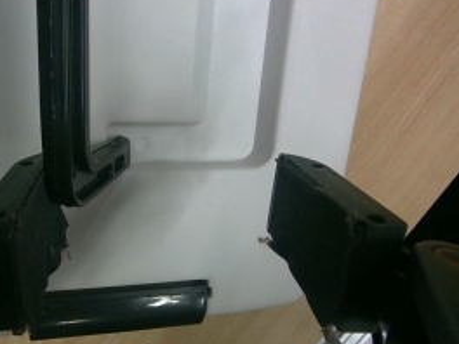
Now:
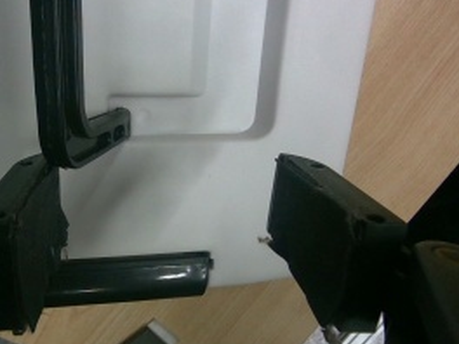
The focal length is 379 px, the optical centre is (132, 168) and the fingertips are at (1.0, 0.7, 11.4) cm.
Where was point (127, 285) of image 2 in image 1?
[124, 313]
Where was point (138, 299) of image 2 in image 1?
[133, 329]
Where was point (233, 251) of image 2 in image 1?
[231, 277]
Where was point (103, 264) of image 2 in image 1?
[100, 294]
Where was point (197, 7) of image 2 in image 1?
[198, 37]
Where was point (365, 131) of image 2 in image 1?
[359, 156]
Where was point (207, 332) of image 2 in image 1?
out of view
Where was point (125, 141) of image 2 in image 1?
[125, 171]
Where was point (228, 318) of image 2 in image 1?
[223, 343]
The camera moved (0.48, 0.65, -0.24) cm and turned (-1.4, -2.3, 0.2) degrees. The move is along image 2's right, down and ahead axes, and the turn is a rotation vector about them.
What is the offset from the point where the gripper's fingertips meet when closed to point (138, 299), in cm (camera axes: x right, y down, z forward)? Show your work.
Same point in image 1: (133, 329)
Lens distortion: small
Corrected for the turn = (133, 329) rotated by (1.4, 2.3, -0.2) degrees = (149, 318)
Disparity in y = 318 - 299 = 19 px
Pixels from centre = 318 - 168 = 150 px
Depth = (focal length × move down - pixels from centre × move ahead) / disparity = (379 × 0.65 - 150 × (-0.24)) / 19 = (246.35 - (-36)) / 19 = 282.35 / 19 = 14.9 cm
Right of the camera = (x - centre x) × depth / focal length = (138 - 132) × 14.9 / 379 = 0.2 cm
Down from the camera = (y - centre y) × depth / focal length = (299 - 168) × 14.9 / 379 = 5.2 cm
Offset = (right, down, depth) - fingertips = (0.2, 5.2, 14.9) - (1.0, 0.7, 11.4) = (-0.8, 4.5, 3.5) cm
If I closed now, would that point be between the fingertips? no
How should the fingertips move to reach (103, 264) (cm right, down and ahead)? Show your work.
Same point in image 1: (100, 294)
Lens distortion: small
Corrected for the turn = (100, 294) rotated by (1.4, 2.3, -0.2) degrees = (116, 284)
Disparity in y = 284 - 264 = 20 px
Pixels from centre = 284 - 168 = 116 px
Depth = (focal length × move down - pixels from centre × move ahead) / disparity = (379 × 0.65 - 116 × (-0.24)) / 20 = (246.35 - (-27.84)) / 20 = 274.19 / 20 = 13.7 cm
Right of the camera = (x - centre x) × depth / focal length = (103 - 132) × 13.7 / 379 = -1.0 cm
Down from the camera = (y - centre y) × depth / focal length = (264 - 168) × 13.7 / 379 = 3.5 cm
Offset = (right, down, depth) - fingertips = (-1.0, 3.5, 13.7) - (1.0, 0.7, 11.4) = (-2.0, 2.8, 2.3) cm
If I closed now, would that point be between the fingertips? no
